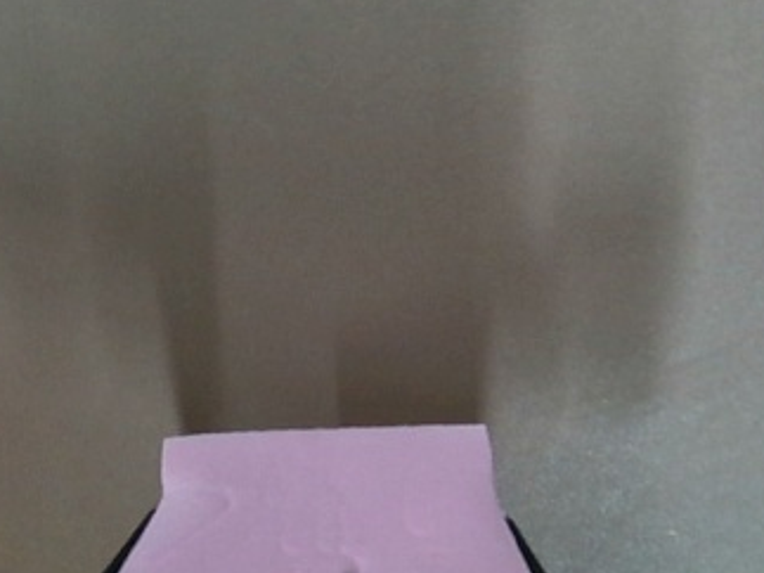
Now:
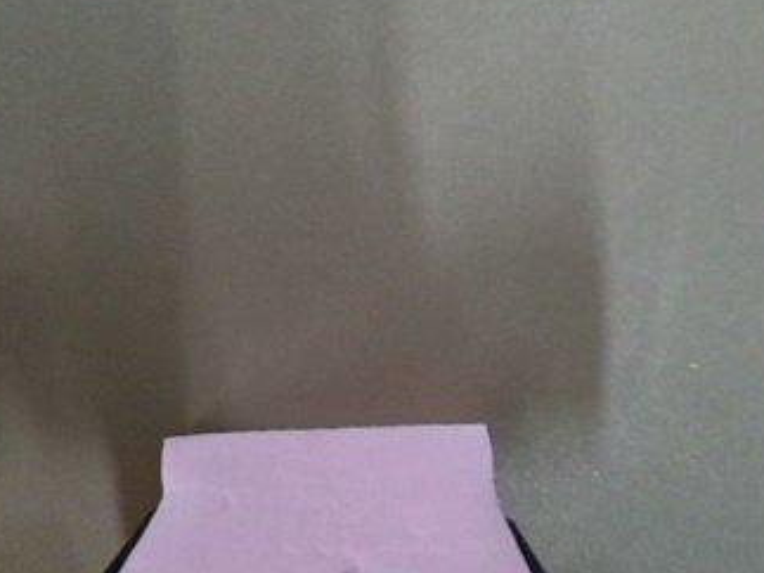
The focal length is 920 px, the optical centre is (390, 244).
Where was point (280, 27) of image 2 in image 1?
[305, 209]
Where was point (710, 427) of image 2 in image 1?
out of view
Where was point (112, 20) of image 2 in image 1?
[163, 196]
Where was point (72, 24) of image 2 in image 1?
[130, 198]
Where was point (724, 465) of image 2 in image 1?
out of view
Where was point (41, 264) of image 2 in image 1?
[99, 394]
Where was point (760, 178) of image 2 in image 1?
[743, 368]
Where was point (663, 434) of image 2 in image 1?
out of view
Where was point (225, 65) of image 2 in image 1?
[257, 239]
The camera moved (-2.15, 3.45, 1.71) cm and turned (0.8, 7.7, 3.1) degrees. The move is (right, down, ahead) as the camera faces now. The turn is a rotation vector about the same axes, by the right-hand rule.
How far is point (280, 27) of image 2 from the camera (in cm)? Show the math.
Match in image 1: (305, 209)
Lens distortion: small
With the camera's turn undone = (305, 209) rotated by (-0.8, -7.7, -3.1) degrees = (177, 229)
Parallax in y = 229 - 27 = 202 px
Pixels from centre = 229 - 244 = -15 px
Depth = (focal length · move down - pixels from centre · move ahead) / parallax = (920 · 3.45 - (-15) · 1.71) / 202 = (3174 - (-25.65)) / 202 = 3199.65 / 202 = 15.8 cm
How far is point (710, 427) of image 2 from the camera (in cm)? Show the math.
Match in image 1: out of view, so can't triangulate
Estimated depth ≈ 17.1 cm
